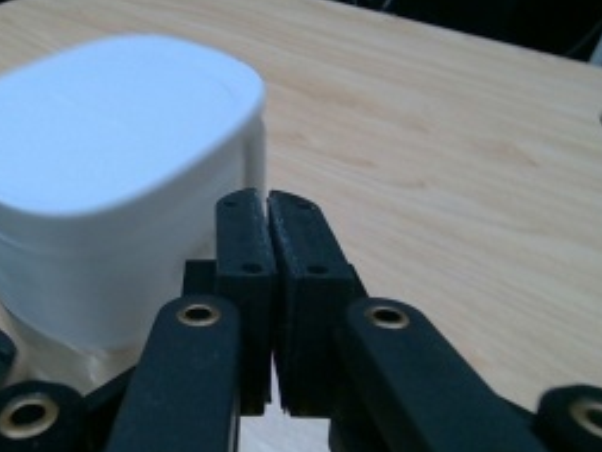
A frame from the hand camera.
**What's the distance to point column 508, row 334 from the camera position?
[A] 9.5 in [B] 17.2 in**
[A] 9.5 in

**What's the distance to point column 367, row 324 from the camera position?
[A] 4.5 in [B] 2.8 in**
[B] 2.8 in

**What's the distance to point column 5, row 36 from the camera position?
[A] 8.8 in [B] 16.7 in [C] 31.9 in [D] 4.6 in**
[B] 16.7 in

